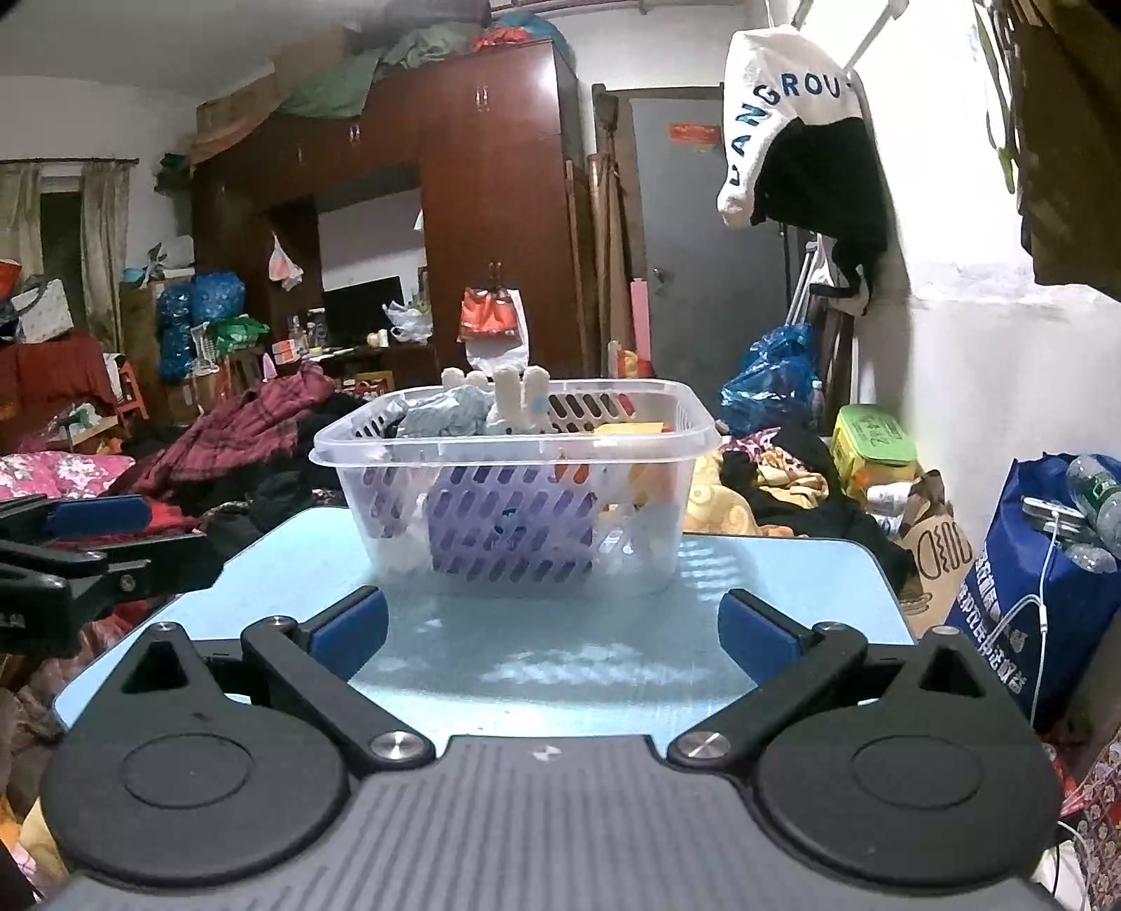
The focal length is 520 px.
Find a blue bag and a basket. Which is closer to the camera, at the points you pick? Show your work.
Blue bag: at (772, 387), depth ≈ 149.4 cm
Basket: at (569, 504), depth ≈ 34.4 cm
Compare the depths: 34.4 < 149.4
Answer: basket
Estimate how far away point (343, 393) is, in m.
1.528
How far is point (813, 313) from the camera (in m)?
1.629
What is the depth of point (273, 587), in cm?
39.7
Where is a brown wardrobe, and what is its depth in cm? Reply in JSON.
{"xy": [488, 125], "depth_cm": 219.3}
